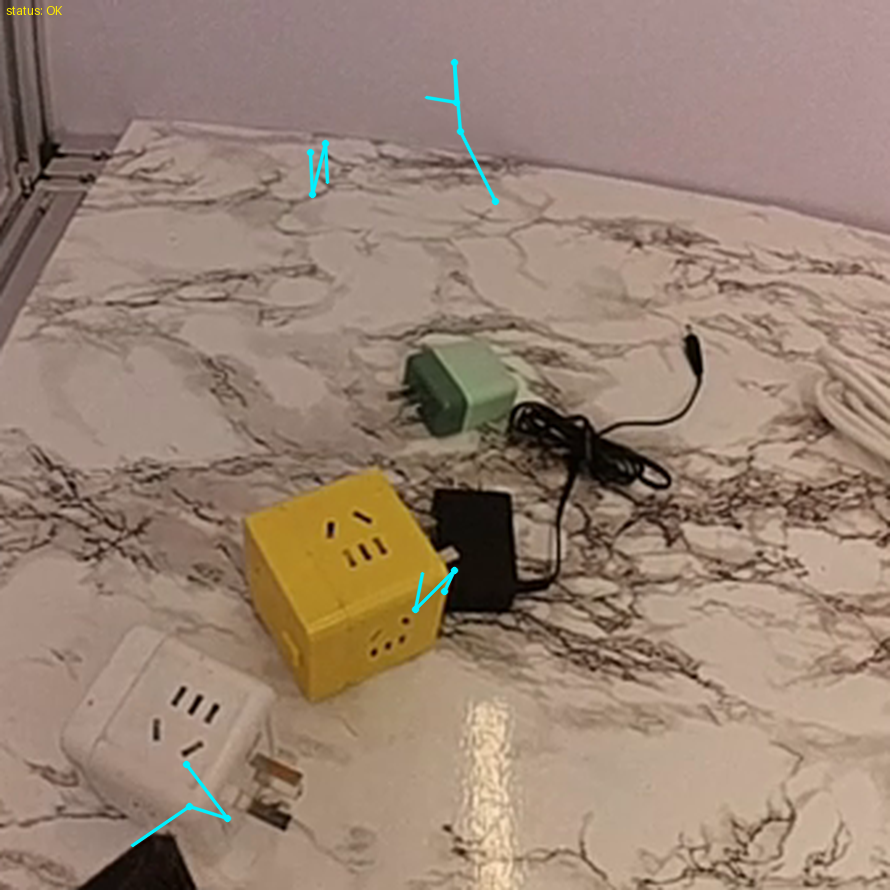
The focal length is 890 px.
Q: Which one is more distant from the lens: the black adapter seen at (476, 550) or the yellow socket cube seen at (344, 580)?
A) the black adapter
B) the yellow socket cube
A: A) the black adapter
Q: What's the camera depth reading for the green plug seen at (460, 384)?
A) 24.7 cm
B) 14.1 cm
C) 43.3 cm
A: C) 43.3 cm
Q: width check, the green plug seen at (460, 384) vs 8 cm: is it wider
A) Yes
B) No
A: B) No
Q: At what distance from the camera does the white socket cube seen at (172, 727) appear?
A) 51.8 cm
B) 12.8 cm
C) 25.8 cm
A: C) 25.8 cm
